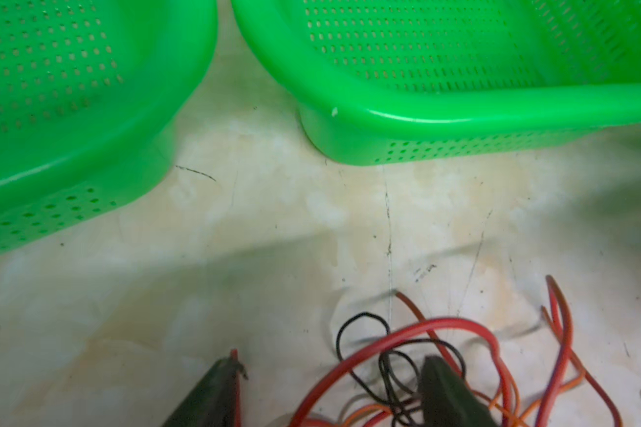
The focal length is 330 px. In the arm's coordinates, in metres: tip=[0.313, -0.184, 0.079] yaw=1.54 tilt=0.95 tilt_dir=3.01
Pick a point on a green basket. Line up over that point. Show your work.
Green basket: pixel (36, 11)
Spot straight below the gripper: (307, 372)
Gap right in the picture: about -0.179 m
Gap up in the picture: about 0.193 m
Picture right, in the arm's axes = (cos(yaw), sin(yaw)) = (cos(1.54), sin(1.54)) = (0.031, 1.000)
Picture up, in the arm's axes = (-sin(yaw), cos(yaw)) = (-1.000, 0.031)
Move = gap right * picture right + gap up * picture up = -0.179 * (0.031, 1.000) + 0.193 * (-1.000, 0.031) = (-0.199, -0.173) m
New position = tip + move = (0.313, -0.184) + (-0.199, -0.173) = (0.114, -0.357) m
Distance to move = sqrt((-0.199)^2 + (-0.173)^2) = 0.264 m
Lined up already (within 0.02 m)? 0.264 >= 0.02, so no
